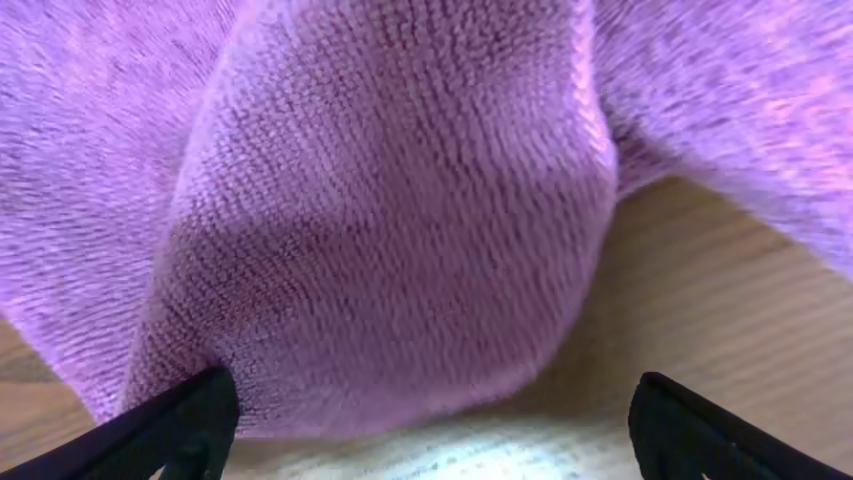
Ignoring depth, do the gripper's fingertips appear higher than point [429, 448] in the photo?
Yes.
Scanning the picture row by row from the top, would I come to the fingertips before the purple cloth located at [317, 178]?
No.
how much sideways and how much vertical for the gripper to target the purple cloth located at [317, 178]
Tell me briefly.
Translate 0.021 m to the left and 0.045 m up.
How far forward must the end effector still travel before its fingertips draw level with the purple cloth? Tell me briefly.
Around 0.013 m to go.
